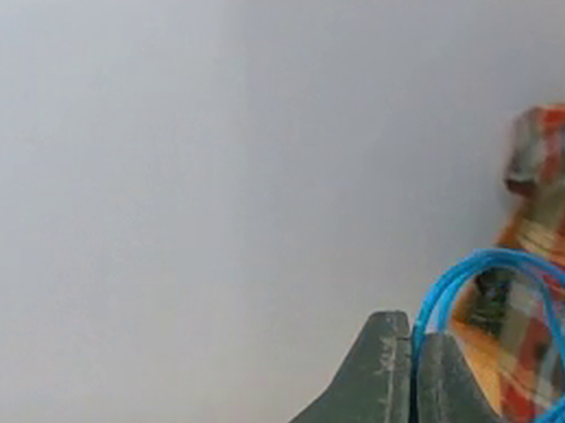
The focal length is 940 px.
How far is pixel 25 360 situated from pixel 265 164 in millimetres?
230

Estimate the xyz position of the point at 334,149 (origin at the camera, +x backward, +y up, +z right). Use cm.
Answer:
(-79.0, 5.2, 4.6)

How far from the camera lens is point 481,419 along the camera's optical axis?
0.099 metres

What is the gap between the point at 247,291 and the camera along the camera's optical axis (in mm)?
780

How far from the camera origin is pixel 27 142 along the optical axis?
2.203 feet

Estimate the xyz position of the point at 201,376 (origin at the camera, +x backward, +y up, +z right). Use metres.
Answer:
(-0.775, -0.133, -0.062)

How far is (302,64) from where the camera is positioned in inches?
29.86

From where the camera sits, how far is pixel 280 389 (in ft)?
2.675

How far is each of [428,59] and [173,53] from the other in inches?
9.22

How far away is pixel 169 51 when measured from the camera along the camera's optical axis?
0.705 m

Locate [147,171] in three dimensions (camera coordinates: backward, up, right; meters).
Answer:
(-0.716, 0.029, -0.097)

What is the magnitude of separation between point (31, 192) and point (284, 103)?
0.204 m

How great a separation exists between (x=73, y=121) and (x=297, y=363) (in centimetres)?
28.5

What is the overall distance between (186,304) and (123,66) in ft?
0.625

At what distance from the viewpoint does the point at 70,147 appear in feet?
2.251

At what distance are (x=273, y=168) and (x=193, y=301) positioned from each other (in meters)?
0.123

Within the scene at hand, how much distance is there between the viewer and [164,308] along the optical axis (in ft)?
2.449

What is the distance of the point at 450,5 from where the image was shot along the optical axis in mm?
814
